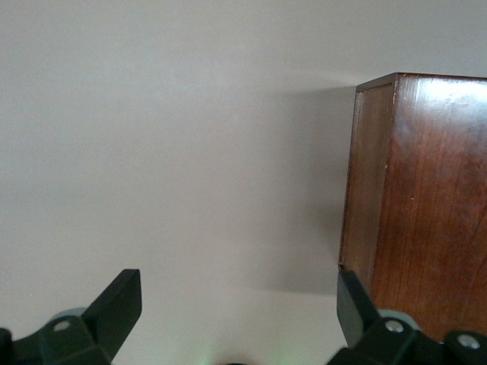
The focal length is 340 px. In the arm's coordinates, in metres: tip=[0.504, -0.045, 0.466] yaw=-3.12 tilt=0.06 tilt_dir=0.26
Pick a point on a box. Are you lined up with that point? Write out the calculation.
Box: pixel (447, 210)
Where the gripper would land: (270, 168)
Offset right in the picture ≈ 0.226 m
Offset up in the picture ≈ -0.029 m
Picture right, in the arm's axes = (cos(yaw), sin(yaw)) = (cos(-3.12), sin(-3.12)) = (-1.000, -0.022)
Picture up, in the arm's axes = (-sin(yaw), cos(yaw)) = (0.022, -1.000)
Move = offset right * picture right + offset up * picture up = 0.226 * (-1.000, -0.022) + (-0.029) * (0.022, -1.000) = (-0.227, 0.024) m
New position = tip + move = (0.504, -0.045) + (-0.227, 0.024) = (0.277, -0.021) m
Length of the move = sqrt((-0.227)^2 + 0.024^2) = 0.228 m
Lined up (within 0.02 m)? 0.228 >= 0.02, so no
